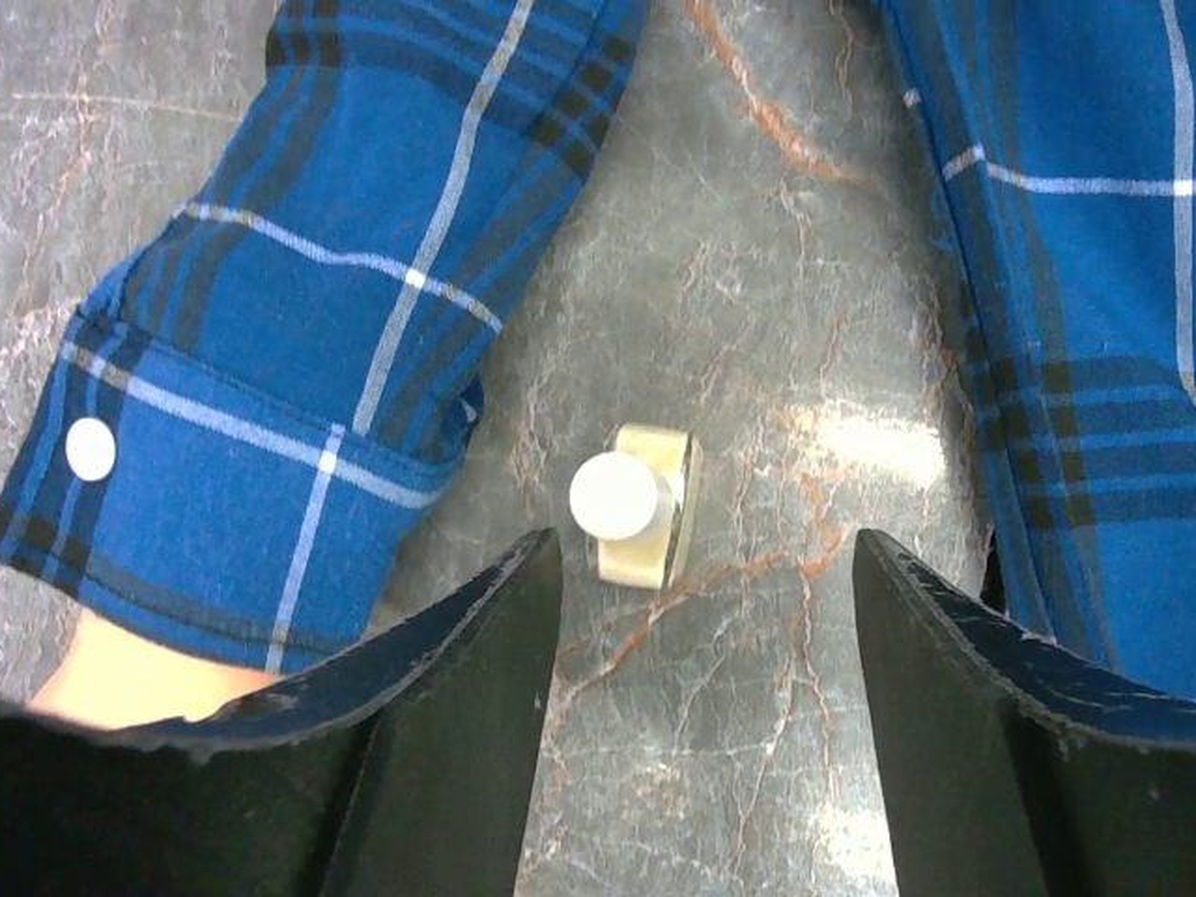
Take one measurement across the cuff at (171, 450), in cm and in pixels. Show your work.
Actual size: about 8.2 cm
Edge pixels: (41, 393), (395, 548)
Size in pixels = sqrt((395 - 41)^2 + (548 - 393)^2) = 386 px
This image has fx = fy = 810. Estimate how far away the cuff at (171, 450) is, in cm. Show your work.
Distance from the camera = focal length * actual size / size in pixels = 810 * 8.2 / 386 = 17.2 cm
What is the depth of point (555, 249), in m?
0.216
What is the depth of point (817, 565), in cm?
20.4
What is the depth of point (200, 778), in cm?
4.5
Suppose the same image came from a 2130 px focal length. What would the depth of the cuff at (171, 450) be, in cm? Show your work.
Distance from the camera = focal length * actual size / size in pixels = 2130 * 8.2 / 386 = 45.2 cm
